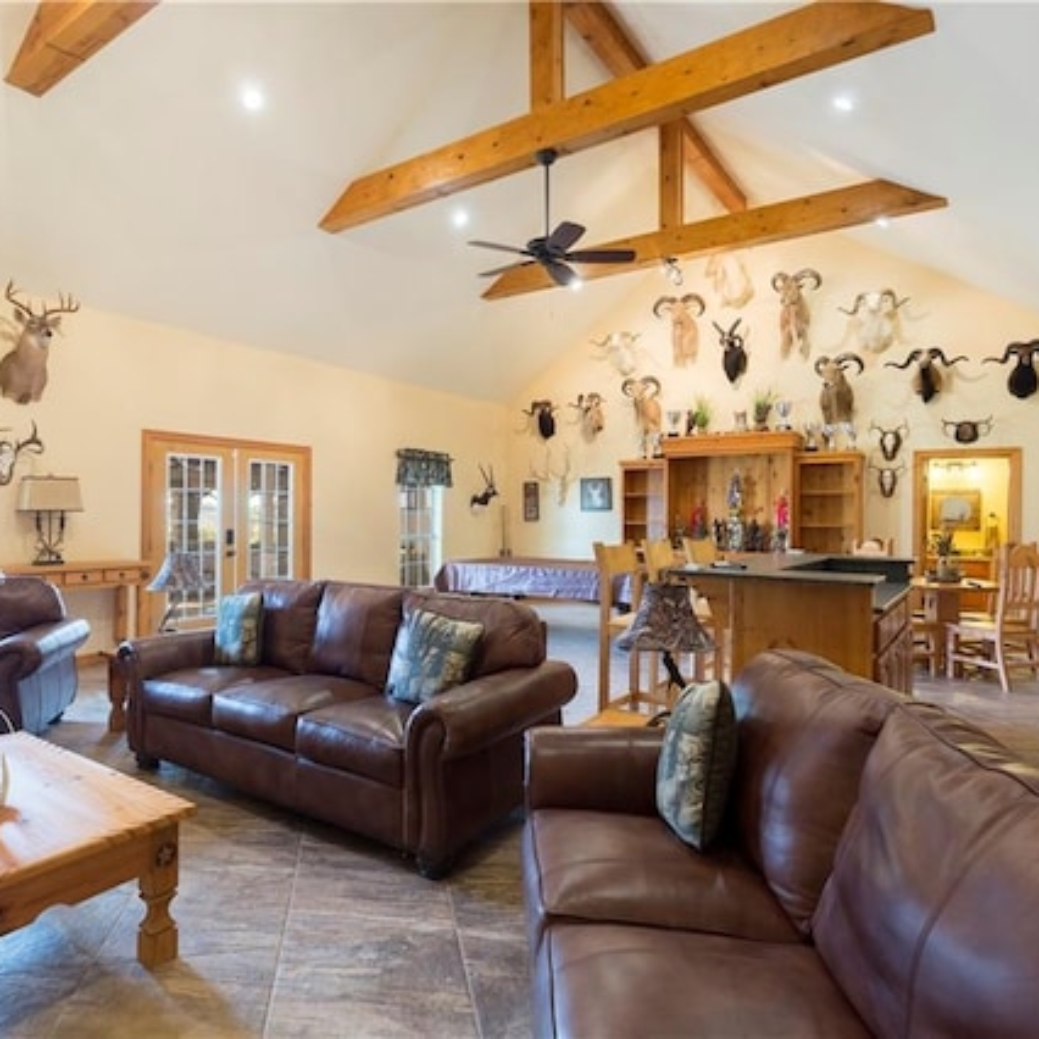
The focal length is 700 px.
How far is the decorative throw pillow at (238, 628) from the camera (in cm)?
366.4
